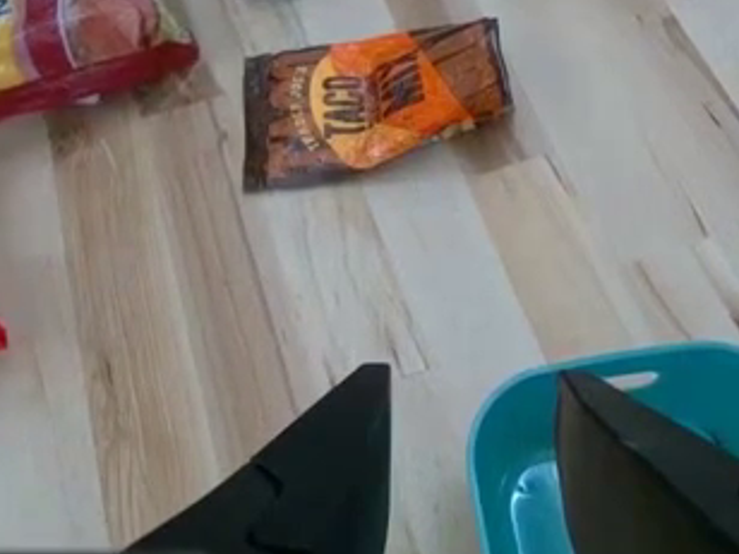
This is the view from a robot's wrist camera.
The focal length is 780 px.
**Question:** The point at (397,536) vs the point at (581,449): is the first one nearer the camera?
1) Yes 2) No
**Answer:** 2) No

**Question:** From the point at (221,250), how far is the point at (581,449)?
1) 17.0 centimeters 2) 26.5 centimeters
**Answer:** 2) 26.5 centimeters

**Question:** Using depth, how far is the point at (133,507) from the point at (397,536)?
1) 6.6 centimeters 2) 4.5 centimeters 3) 3.1 centimeters 4) 9.8 centimeters
**Answer:** 4) 9.8 centimeters

**Question:** camera to the point at (526,490) distance pls
1) 49.9 centimeters 2) 15.5 centimeters 3) 27.8 centimeters 4) 8.7 centimeters
**Answer:** 3) 27.8 centimeters

**Question:** What's the z-distance of the point at (269,284) from the camera?
1) 32.9 centimeters 2) 47.6 centimeters
**Answer:** 1) 32.9 centimeters

**Question:** What is the distance between the camera and the point at (692,109)?
1) 35.2 centimeters 2) 17.4 centimeters 3) 8.6 centimeters
**Answer:** 1) 35.2 centimeters

**Question:** how far away is the point at (133,507) from the camera in this shot
1) 29.1 centimeters 2) 44.0 centimeters
**Answer:** 1) 29.1 centimeters

**Question:** What distance separates the point at (221,250) from the camera?
1) 33.8 centimeters 2) 7.0 centimeters 3) 74.1 centimeters 4) 15.4 centimeters
**Answer:** 1) 33.8 centimeters

